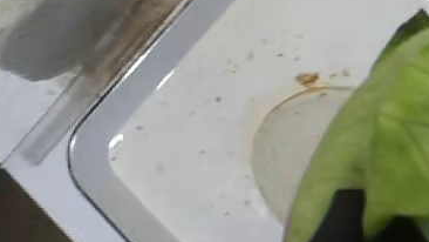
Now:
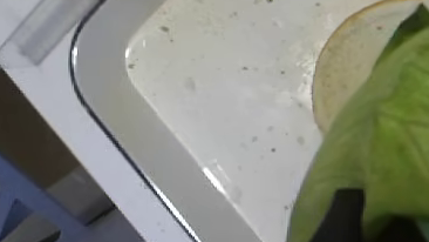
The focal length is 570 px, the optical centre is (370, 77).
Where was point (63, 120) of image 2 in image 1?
[58, 208]
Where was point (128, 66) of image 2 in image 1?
[111, 159]
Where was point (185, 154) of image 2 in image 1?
[157, 223]
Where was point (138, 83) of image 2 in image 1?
[119, 172]
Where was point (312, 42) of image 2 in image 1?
[250, 128]
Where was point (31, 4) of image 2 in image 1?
[32, 118]
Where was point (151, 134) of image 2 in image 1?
[130, 209]
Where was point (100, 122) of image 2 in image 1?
[90, 202]
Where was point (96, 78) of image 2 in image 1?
[87, 169]
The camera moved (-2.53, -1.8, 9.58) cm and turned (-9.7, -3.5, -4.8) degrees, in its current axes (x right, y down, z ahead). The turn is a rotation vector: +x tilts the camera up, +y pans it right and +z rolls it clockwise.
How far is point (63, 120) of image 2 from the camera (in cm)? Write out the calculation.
Match in image 1: (58, 208)
Lens distortion: small
With the camera's turn undone = (58, 208) rotated by (9.7, 3.5, 4.8) degrees = (102, 83)
Shift in x = 102 - 63 = 39 px
Pixels from centre = 102 - 370 = -268 px
Depth = (focal length × move right - pixels from centre × move ahead) / shift = (570 × (-2.53) - (-268) × 9.58) / 39 = (-1442.1 - (-2567.44)) / 39 = 1125.34 / 39 = 28.9 cm
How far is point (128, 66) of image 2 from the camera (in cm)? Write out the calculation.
Match in image 1: (111, 159)
Lens distortion: small
With the camera's turn undone = (111, 159) rotated by (9.7, 3.5, 4.8) degrees = (152, 41)
Shift in y = 41 - 66 = -25 px
Pixels from centre = 41 - 77 = -36 px
Depth = (focal length × move down - pixels from centre × move ahead) / shift = (570 × (-1.8) - (-36) × 9.58) / (-25) = (-1026 - (-344.88)) / (-25) = -681.12 / (-25) = 27.2 cm
